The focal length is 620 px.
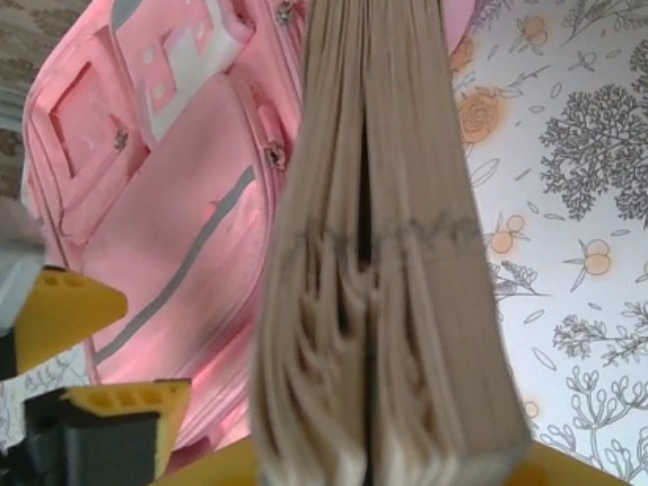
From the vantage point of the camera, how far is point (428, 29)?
0.068 m

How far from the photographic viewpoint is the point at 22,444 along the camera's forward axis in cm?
25.3

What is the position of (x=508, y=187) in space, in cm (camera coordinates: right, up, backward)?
(8.9, 2.7, -28.9)

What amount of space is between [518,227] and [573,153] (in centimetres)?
4.2

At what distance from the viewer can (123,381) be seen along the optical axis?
1.312 feet

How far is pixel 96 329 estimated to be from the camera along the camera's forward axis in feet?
1.129

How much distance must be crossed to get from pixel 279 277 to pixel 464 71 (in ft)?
0.932

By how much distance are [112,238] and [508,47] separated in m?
0.290

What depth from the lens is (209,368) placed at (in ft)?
1.137

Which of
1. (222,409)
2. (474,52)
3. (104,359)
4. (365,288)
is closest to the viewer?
(365,288)

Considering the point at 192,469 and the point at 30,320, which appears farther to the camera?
the point at 30,320

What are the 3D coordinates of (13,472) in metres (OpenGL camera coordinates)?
(-0.117, -0.086, -0.246)

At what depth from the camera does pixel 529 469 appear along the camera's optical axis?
0.070 metres

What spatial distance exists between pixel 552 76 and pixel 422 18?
0.238 metres

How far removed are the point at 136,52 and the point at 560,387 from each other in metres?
0.376

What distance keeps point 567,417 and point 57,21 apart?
706 mm

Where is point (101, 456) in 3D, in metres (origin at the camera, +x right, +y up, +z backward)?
(-0.086, -0.083, -0.250)

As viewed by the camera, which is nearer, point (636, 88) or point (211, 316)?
point (636, 88)

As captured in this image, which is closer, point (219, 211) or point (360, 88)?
point (360, 88)

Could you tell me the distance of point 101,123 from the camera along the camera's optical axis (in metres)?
0.486

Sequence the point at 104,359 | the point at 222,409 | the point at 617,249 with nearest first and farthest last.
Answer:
the point at 617,249 → the point at 222,409 → the point at 104,359

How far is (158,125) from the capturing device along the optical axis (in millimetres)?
425

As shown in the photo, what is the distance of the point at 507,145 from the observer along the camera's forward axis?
0.961ft
